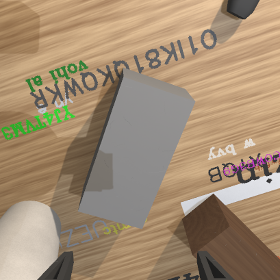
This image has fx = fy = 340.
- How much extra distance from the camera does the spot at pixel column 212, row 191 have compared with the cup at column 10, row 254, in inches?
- roughly 2.9 in
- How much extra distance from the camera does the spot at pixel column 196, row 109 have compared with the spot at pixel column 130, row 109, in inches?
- roughly 1.6 in
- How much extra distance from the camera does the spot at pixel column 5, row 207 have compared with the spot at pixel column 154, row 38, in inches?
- roughly 1.7 in
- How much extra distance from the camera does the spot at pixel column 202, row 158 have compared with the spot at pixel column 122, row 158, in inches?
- roughly 1.7 in
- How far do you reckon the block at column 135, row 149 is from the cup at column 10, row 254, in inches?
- roughly 4.0 in
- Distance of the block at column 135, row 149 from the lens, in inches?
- roughly 8.8 in
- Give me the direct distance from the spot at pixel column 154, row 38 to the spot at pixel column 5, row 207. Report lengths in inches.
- roughly 7.1 in
